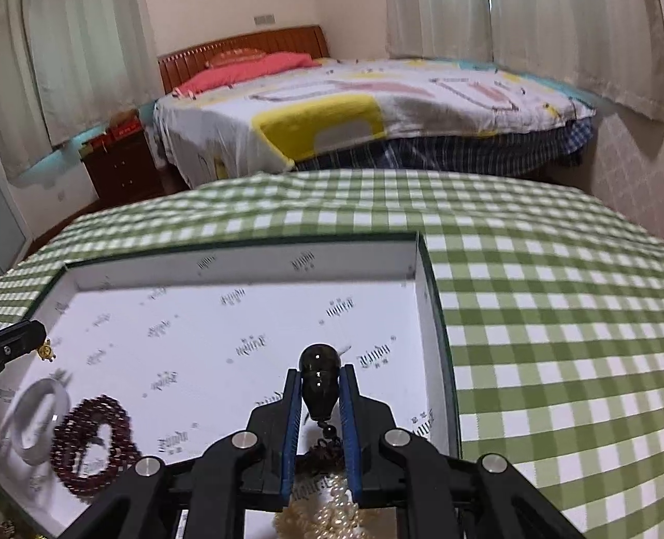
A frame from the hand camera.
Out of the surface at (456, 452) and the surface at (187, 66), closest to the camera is the surface at (456, 452).
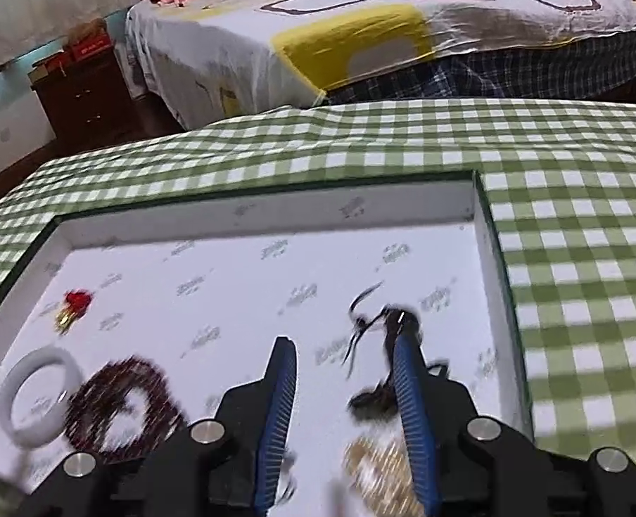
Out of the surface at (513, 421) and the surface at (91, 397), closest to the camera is the surface at (513, 421).
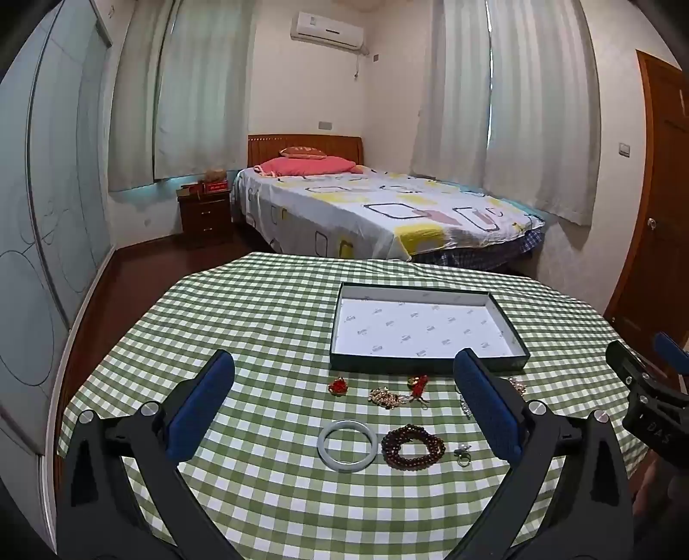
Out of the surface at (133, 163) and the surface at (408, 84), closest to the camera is the surface at (133, 163).
